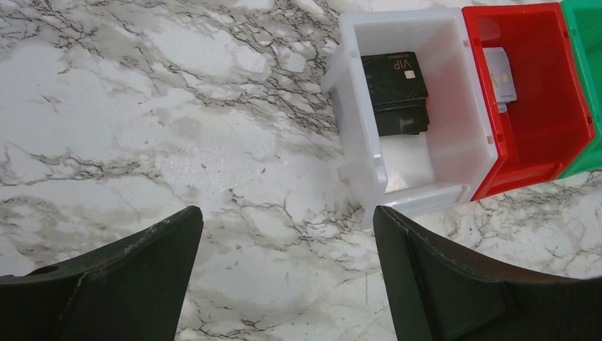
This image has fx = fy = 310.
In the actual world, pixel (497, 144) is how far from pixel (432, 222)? 10.8 cm
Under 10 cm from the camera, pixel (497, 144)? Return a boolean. false
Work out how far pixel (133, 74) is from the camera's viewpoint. 27.8 cm
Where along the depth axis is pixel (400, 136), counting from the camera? 33.3 cm
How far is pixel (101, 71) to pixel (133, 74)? 2.6 cm
